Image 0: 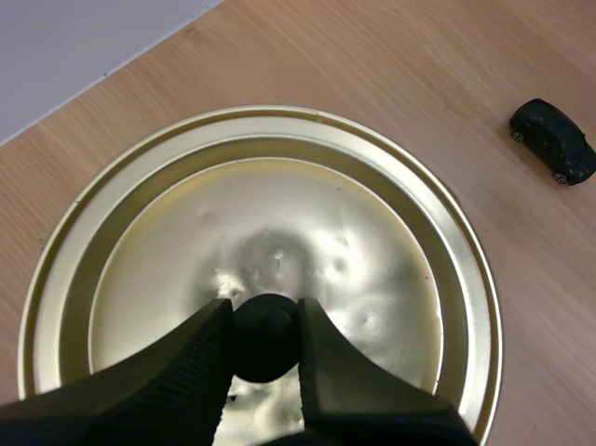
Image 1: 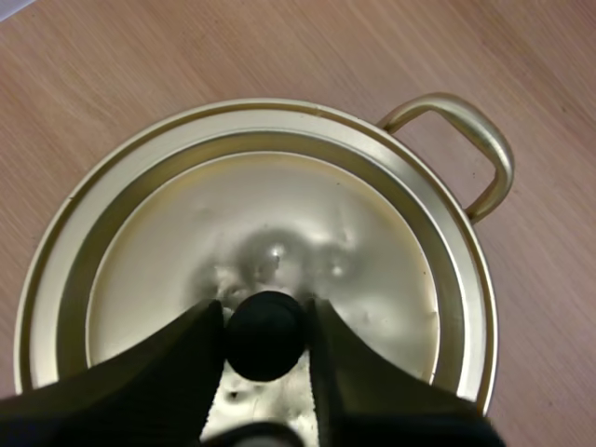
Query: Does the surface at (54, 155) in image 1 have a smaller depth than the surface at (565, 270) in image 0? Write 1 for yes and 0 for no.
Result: 1
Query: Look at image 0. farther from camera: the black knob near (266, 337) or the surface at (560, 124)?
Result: The surface at (560, 124).
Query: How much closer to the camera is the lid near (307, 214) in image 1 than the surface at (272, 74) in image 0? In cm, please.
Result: 13.3 centimeters.
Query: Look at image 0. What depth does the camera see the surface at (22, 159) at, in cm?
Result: About 25.3 centimeters.
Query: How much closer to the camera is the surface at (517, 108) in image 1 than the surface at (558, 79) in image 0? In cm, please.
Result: 5.4 centimeters.
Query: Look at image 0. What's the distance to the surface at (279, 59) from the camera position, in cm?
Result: About 27.9 centimeters.
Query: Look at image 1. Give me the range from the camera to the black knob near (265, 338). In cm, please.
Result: About 11.2 centimeters.
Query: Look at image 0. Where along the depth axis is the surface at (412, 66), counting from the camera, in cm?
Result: About 28.2 centimeters.
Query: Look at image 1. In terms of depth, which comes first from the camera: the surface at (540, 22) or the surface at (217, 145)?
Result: The surface at (217, 145).
